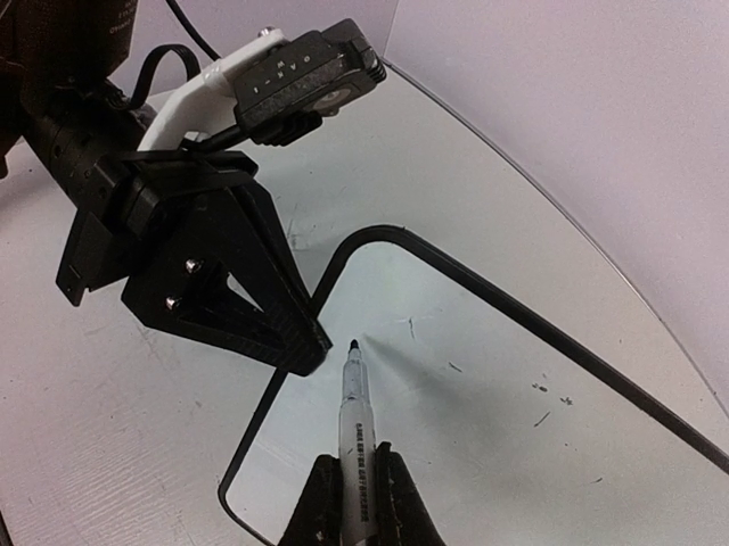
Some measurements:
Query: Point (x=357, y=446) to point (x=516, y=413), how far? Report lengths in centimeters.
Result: About 7.2 cm.
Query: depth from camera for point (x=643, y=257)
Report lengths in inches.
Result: About 17.9 in.
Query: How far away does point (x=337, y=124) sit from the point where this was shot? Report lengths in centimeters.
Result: About 51.1 cm.
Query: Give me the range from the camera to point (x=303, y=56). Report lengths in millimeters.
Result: About 116 mm.
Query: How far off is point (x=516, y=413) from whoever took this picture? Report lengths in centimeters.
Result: About 13.2 cm.
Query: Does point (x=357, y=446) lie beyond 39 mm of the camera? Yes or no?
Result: Yes.
